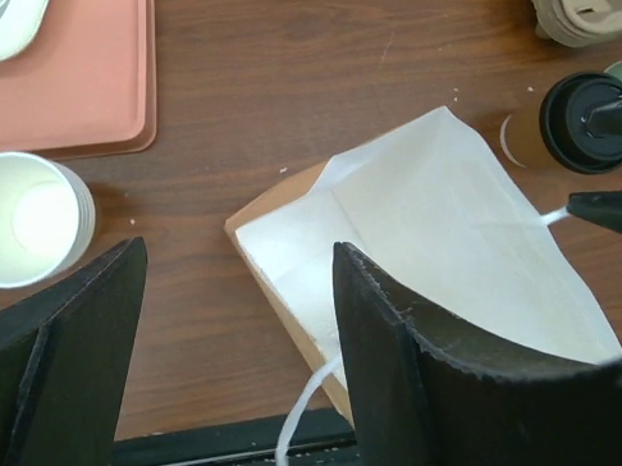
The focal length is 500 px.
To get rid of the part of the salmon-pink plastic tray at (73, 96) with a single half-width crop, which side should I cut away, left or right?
Left.
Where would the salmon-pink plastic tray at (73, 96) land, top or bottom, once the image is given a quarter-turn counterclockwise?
Bottom.
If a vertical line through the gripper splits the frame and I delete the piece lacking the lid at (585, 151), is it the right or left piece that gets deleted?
Left.
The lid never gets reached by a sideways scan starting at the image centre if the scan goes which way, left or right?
Left.
